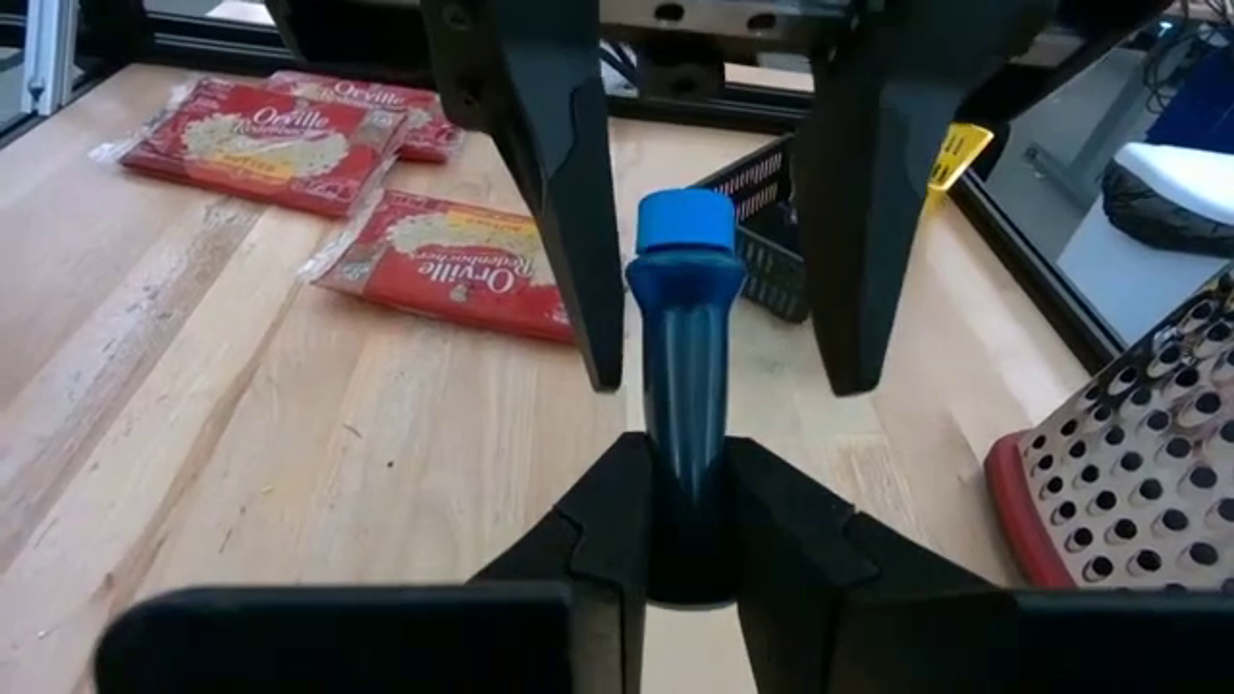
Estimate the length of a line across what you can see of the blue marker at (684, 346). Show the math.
True size ≈ 6.2 cm
Endpoints: (684, 189), (684, 604)
Apparent size = 604 - 189 = 415 px
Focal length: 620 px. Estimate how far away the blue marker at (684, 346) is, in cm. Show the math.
Depth = focal length * true size / apparent size = 620 * 6.2 / 415 = 9.3 cm
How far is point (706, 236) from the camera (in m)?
0.10
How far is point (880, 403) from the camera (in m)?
0.34
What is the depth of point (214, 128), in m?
0.43
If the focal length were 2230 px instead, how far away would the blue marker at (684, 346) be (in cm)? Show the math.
Depth = focal length * true size / apparent size = 2230 * 6.2 / 415 = 33.3 cm
